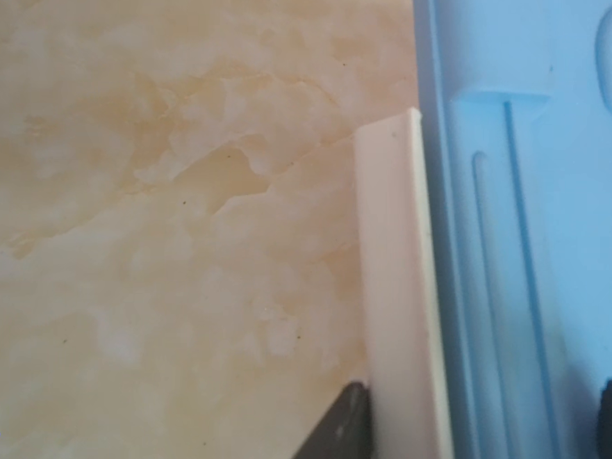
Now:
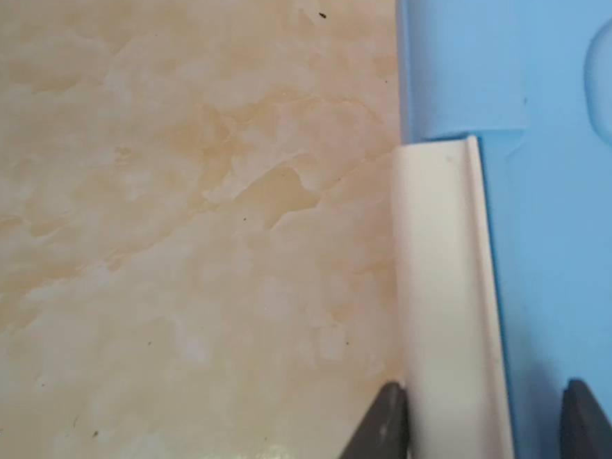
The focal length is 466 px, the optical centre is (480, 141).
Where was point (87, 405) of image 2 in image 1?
out of view
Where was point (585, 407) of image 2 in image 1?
on the gripper
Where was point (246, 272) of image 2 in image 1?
[185, 261]
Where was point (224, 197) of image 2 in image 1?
[160, 178]
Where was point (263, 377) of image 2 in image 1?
[203, 375]
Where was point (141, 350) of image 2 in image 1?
[53, 349]
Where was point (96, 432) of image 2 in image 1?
out of view
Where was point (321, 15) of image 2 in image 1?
out of view
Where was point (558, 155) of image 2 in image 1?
[576, 125]
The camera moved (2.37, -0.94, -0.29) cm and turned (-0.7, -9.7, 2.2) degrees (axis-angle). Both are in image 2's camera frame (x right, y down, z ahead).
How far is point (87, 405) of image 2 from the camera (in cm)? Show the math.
Match in image 1: out of view, so can't triangulate
Depth: about 21.1 cm
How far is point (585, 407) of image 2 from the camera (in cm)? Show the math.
Match in image 1: it moves with the camera, so can't triangulate
Depth: about 8.3 cm
